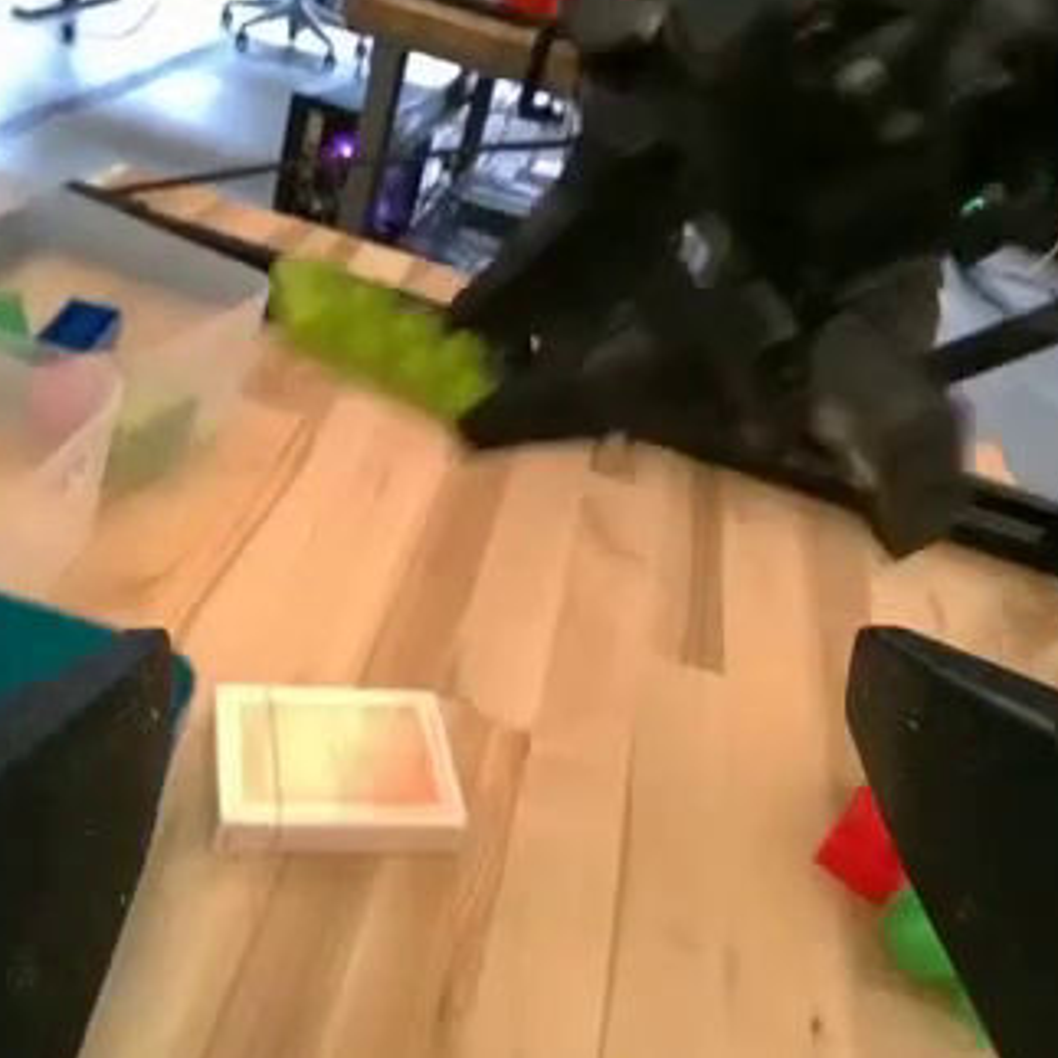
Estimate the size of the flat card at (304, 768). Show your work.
Actual span ≈ 9.1 cm
Edges: (214, 768), (453, 768)
Span in pixels = 453 - 214 = 239 px
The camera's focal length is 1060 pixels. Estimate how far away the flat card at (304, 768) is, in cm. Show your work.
Distance from the camera = focal length · actual span / span in pixels = 1060 · 9.1 / 239 = 40.4 cm
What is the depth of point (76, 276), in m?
0.681
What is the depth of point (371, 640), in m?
0.488
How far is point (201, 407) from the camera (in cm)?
57.6
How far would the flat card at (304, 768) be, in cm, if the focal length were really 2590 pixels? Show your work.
Distance from the camera = focal length · actual span / span in pixels = 2590 · 9.1 / 239 = 98.6 cm
